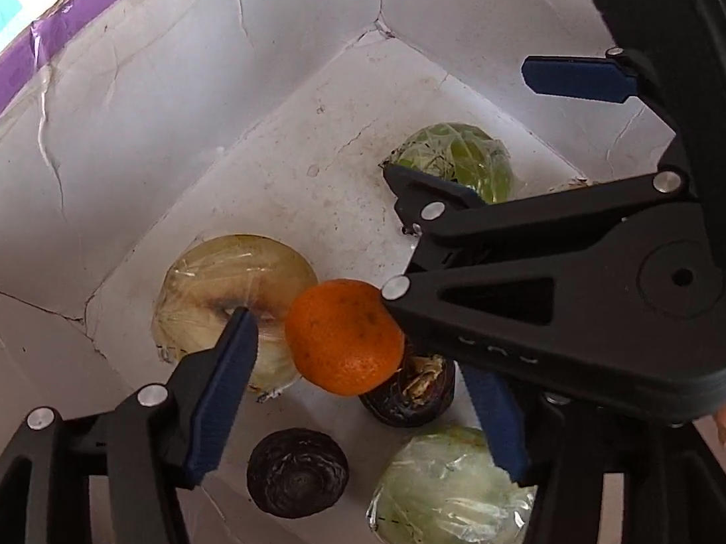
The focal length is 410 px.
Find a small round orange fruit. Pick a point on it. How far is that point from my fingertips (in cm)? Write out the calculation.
Where the fingertips would meet: pixel (356, 321), depth ~ 13.1 cm
Small round orange fruit: pixel (346, 345), depth ~ 11.2 cm
Ahead = object depth - fingertip depth = 11.2 - 13.1 = -1.9 cm
Right of the fingertips ~ -0.3 cm
Down from the fingertips ~ 0.2 cm
Total distance = sqrt(ahead**2 + right**2 + down**2) = sqrt((-1.9)**2 + (-0.3)**2 + 0.2**2) = 1.9 cm
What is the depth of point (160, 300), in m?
0.14
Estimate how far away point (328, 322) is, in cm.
11.5
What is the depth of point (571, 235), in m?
0.09
